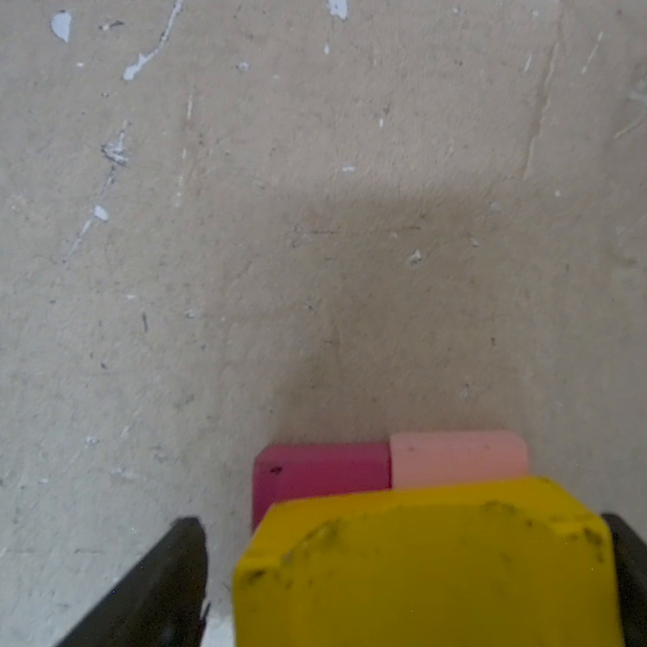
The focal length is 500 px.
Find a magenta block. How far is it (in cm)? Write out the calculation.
Position in the image: (317, 473)
Edge pixels: (252, 490), (389, 448)
Size in the image = sqrt((389 - 252)^2 + (490 - 448)^2) = 143 px
Real size ≈ 2.9 cm
Distance from the camera = focal length * real size / size in the image = 500 * 2.9 / 143 = 10.1 cm
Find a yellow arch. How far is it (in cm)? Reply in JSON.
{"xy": [425, 590], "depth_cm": 8.1}
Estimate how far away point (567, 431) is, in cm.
12.1
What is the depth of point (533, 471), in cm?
12.0
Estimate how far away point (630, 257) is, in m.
0.127
